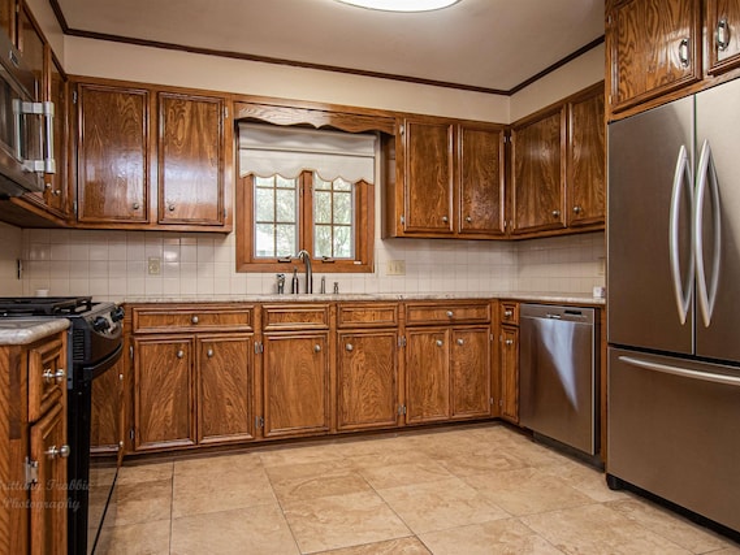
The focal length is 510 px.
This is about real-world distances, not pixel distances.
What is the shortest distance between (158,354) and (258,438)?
0.77 meters

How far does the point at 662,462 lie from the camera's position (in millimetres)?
2261

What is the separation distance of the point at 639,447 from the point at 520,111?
2580 millimetres

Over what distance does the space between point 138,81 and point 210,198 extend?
83 centimetres

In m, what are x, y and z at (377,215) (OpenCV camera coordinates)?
(0.06, -0.47, 3.88)

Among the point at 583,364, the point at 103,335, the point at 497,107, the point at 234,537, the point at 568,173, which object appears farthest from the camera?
the point at 497,107

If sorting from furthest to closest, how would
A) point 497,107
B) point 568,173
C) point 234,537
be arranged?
point 497,107 > point 568,173 > point 234,537

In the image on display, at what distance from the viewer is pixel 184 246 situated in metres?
3.38

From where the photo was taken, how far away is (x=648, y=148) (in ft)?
7.61

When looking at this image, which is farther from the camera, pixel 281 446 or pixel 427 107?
pixel 427 107

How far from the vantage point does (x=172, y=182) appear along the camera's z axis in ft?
10.1

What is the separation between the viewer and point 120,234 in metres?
3.25

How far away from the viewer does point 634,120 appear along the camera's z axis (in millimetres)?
2398

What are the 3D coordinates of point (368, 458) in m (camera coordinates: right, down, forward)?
(-0.01, 1.04, 2.96)

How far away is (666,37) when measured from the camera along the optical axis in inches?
89.3

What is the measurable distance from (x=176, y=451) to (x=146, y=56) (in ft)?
7.87

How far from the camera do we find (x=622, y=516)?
88.7 inches

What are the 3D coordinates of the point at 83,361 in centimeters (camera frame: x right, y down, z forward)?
(-88, 26, 155)

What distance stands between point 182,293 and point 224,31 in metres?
1.64

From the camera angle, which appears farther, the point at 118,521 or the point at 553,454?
the point at 553,454

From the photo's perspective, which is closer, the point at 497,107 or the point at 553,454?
the point at 553,454

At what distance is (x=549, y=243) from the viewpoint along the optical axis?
12.7ft

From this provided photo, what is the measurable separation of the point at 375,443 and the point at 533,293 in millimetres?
1688
